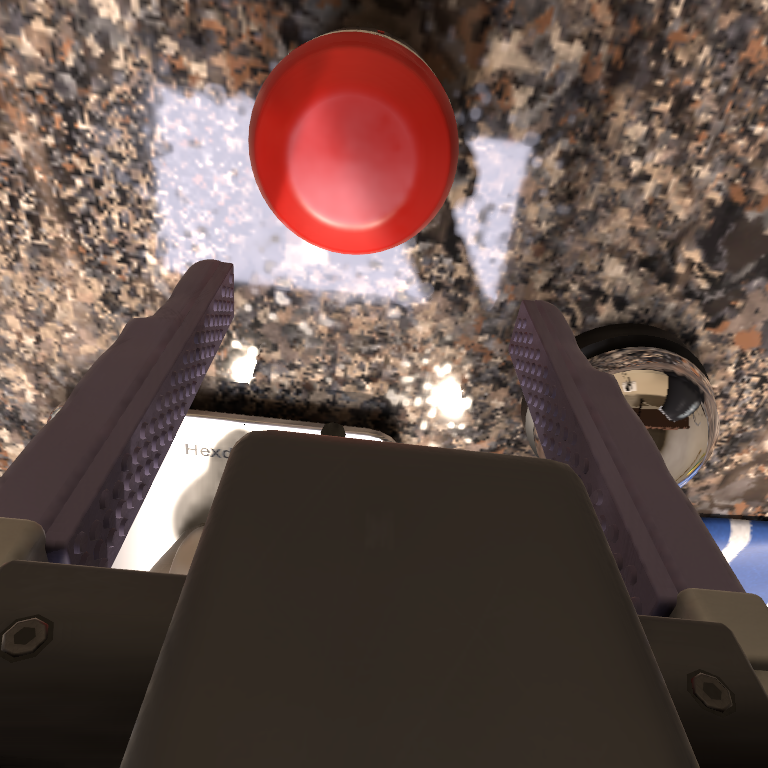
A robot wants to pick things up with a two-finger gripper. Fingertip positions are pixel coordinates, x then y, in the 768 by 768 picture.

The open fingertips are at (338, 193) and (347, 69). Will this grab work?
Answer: No

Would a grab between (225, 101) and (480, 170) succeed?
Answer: Yes

